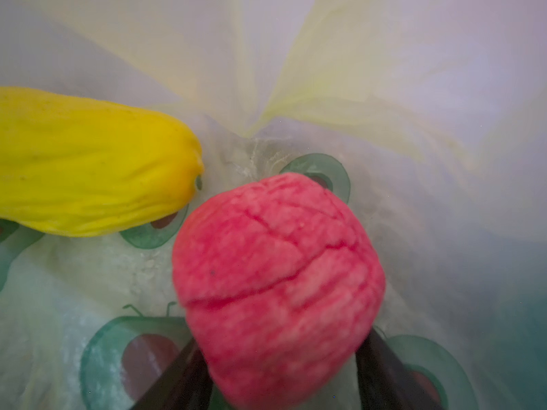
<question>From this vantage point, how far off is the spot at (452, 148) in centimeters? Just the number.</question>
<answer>16</answer>
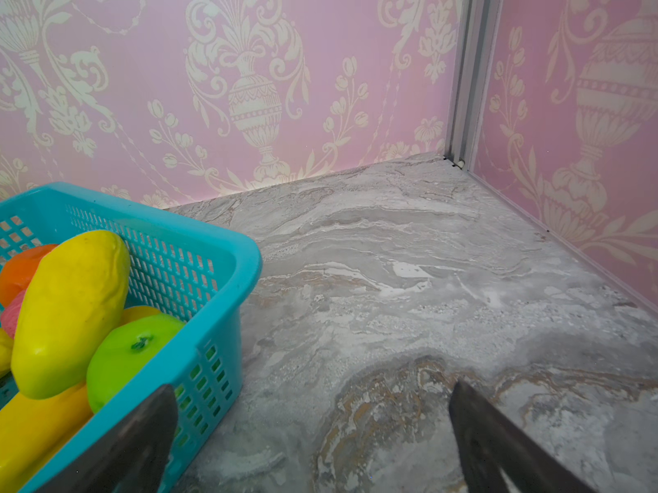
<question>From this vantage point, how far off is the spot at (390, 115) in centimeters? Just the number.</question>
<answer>46</answer>
